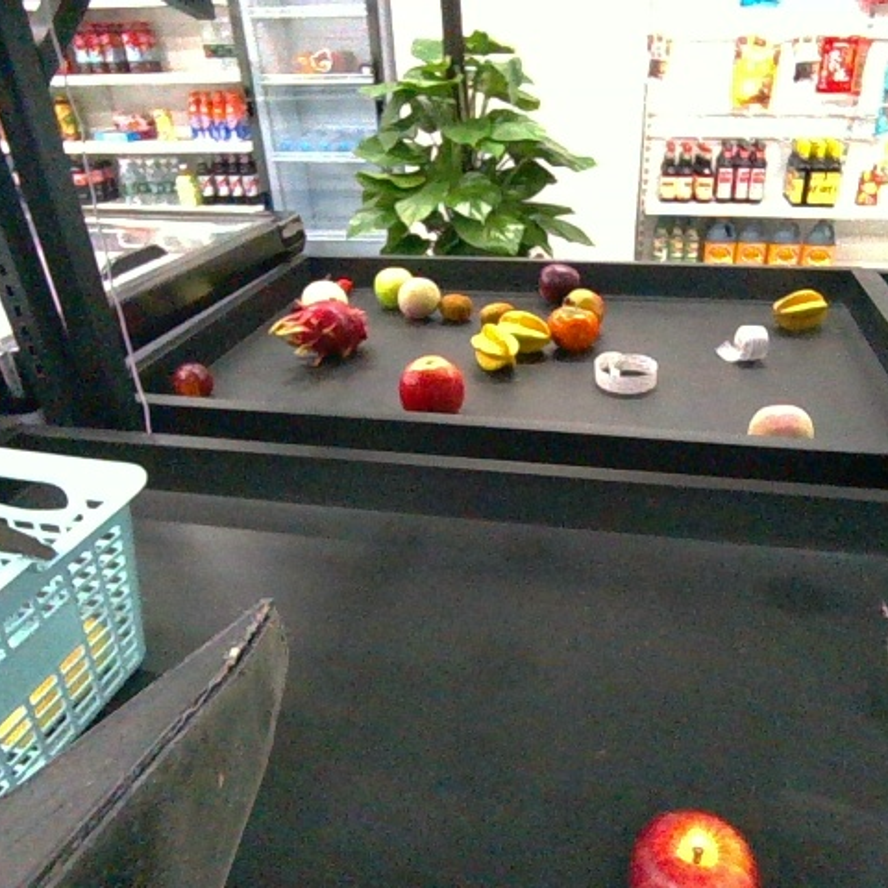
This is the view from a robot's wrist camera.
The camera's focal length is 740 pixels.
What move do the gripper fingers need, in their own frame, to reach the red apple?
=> right by 10.5 cm, down by 37.4 cm and forward by 19.4 cm
